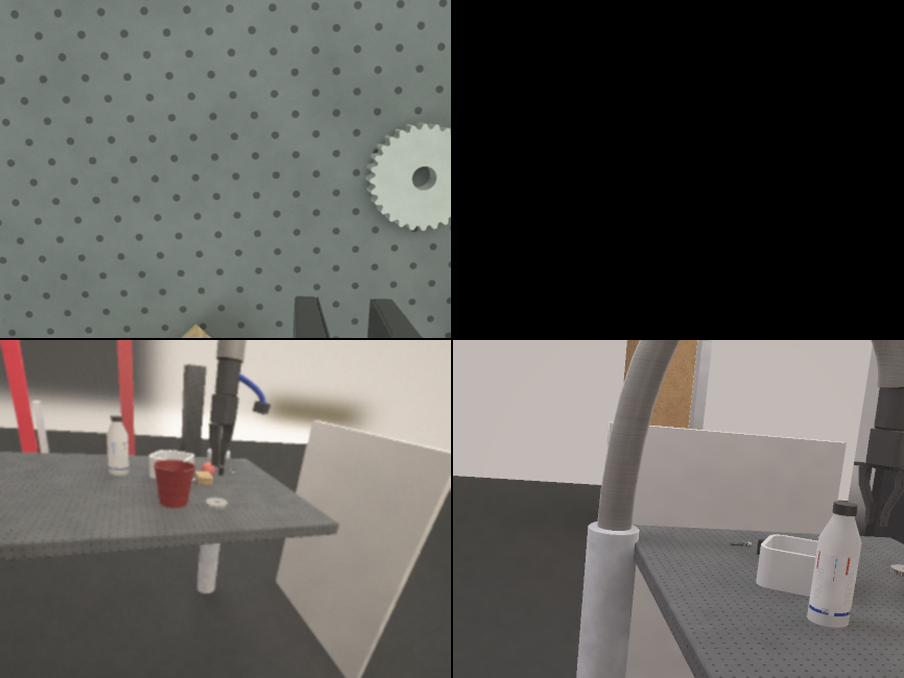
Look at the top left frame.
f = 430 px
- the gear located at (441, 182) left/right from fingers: 6.0 centimetres right.
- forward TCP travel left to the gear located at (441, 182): 7.2 centimetres.
